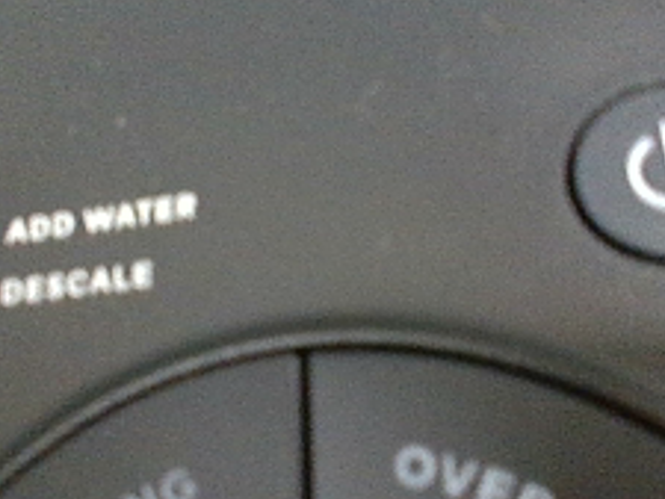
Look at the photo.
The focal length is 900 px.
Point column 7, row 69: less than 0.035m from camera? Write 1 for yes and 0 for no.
0
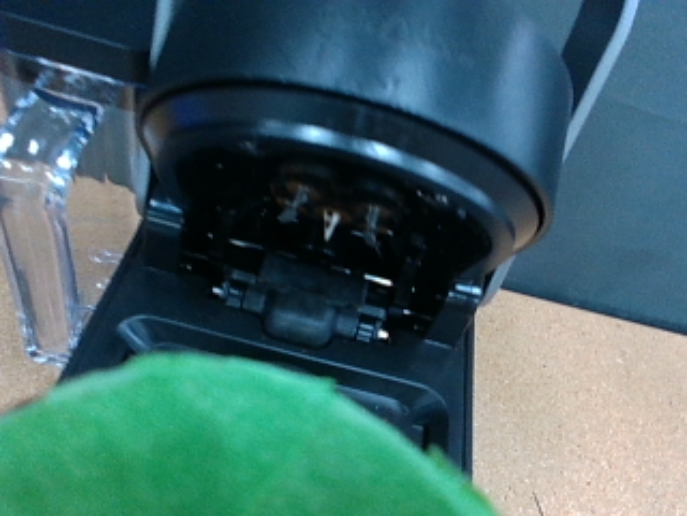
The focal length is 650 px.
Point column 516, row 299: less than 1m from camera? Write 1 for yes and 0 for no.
1
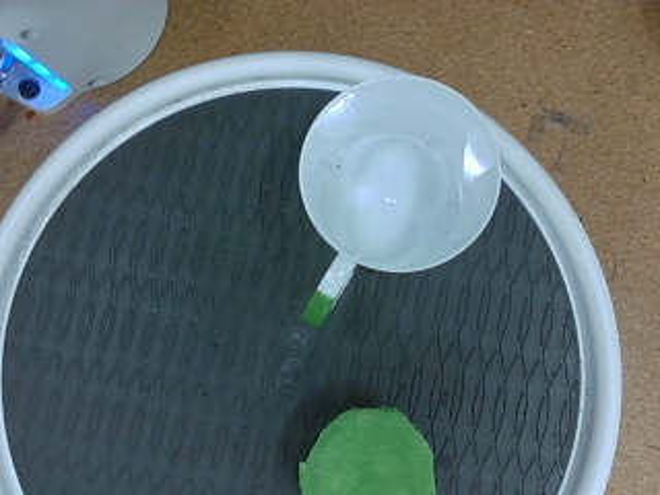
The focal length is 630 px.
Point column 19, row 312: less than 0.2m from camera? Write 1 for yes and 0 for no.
0
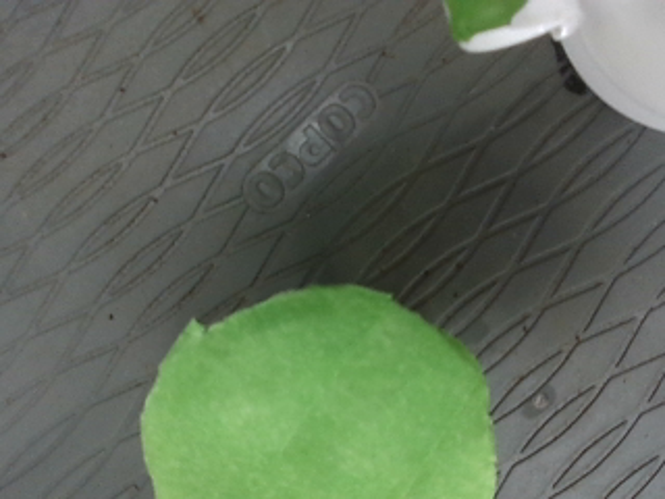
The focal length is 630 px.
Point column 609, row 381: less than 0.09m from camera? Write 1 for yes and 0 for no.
0
